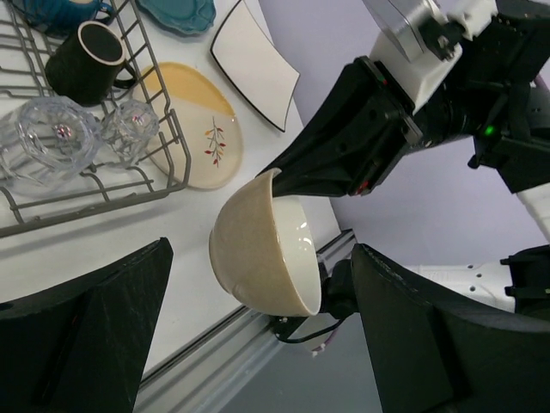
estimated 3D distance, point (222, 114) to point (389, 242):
50cm
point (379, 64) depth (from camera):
24cm
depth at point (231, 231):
23cm
